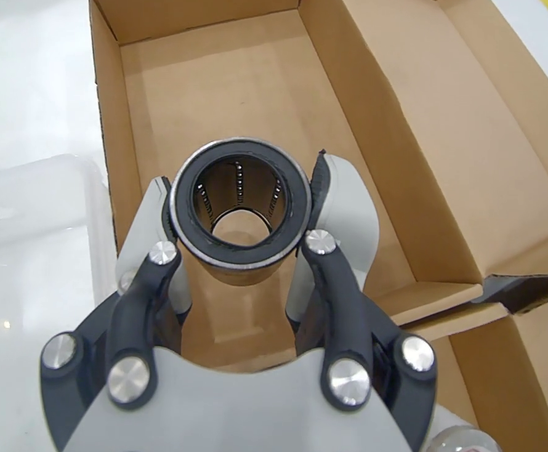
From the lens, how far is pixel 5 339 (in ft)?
0.731

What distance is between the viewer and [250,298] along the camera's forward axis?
0.789 ft

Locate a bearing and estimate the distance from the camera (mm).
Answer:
[238,251], 104 mm

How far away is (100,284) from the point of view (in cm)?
14.5

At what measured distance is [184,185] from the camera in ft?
0.351

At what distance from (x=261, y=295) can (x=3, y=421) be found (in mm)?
215

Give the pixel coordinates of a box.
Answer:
(238, 69)

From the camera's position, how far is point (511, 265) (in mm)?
196

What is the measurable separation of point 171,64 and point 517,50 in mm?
403

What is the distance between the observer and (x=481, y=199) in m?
0.211

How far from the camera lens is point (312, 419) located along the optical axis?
5.9 centimetres

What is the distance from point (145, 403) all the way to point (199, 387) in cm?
1.0

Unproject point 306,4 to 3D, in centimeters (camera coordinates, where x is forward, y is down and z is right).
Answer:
(27.8, -23.3, 3.5)

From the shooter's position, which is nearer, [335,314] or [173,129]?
[335,314]

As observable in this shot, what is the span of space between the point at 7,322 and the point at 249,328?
19.4 cm

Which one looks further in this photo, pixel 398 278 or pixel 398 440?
pixel 398 278

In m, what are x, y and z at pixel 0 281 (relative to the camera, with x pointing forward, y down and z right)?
(0.231, 0.048, -0.228)

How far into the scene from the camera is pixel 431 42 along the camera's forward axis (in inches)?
10.76

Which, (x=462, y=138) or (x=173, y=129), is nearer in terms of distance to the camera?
(x=462, y=138)
